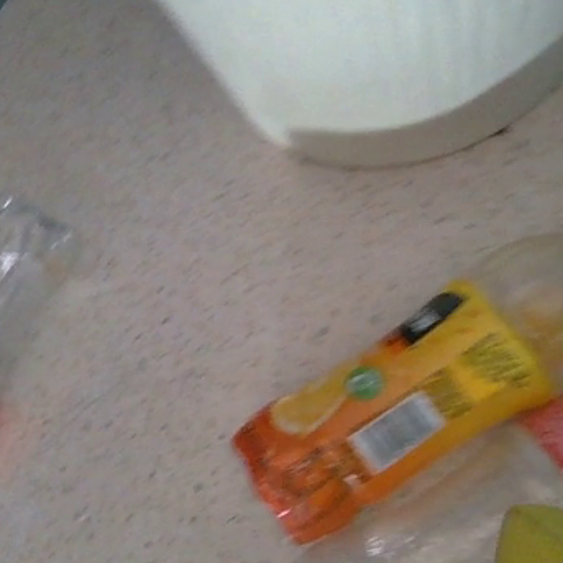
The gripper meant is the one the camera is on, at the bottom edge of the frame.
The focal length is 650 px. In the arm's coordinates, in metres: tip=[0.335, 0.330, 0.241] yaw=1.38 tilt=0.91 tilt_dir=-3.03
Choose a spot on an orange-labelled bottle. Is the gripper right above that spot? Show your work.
Orange-labelled bottle: pixel (402, 409)
Spot straight below the gripper: (397, 556)
Offset right in the picture ≈ 0.010 m
Offset up in the picture ≈ 0.054 m
Picture right, in the arm's axes = (cos(yaw), sin(yaw)) = (cos(1.38), sin(1.38)) = (0.190, 0.982)
Picture up, in the arm's axes = (-sin(yaw), cos(yaw)) = (-0.982, 0.190)
Move = offset right × picture right + offset up × picture up = 0.010 × (0.190, 0.982) + 0.054 × (-0.982, 0.190) = (-0.051, 0.020) m
Goal = tip + move = (0.335, 0.330) + (-0.051, 0.020) = (0.284, 0.350) m
Distance to move = √((-0.051)² + 0.020²) = 0.055 m
Lined up (within 0.02 m)? 0.055 ≥ 0.02, so no
